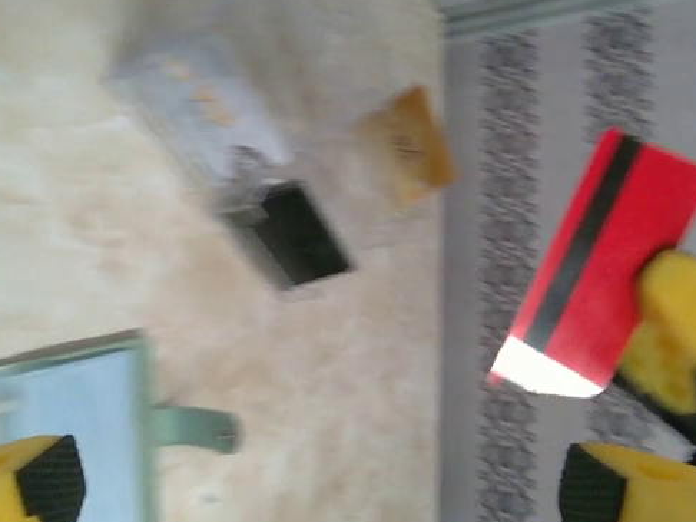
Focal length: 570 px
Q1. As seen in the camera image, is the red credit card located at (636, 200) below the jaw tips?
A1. No.

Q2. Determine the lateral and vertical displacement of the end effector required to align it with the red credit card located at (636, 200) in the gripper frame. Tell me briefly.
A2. The move is 97 millimeters right and 13 millimeters up.

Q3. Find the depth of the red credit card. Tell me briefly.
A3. The red credit card sits about 173 millimeters away.

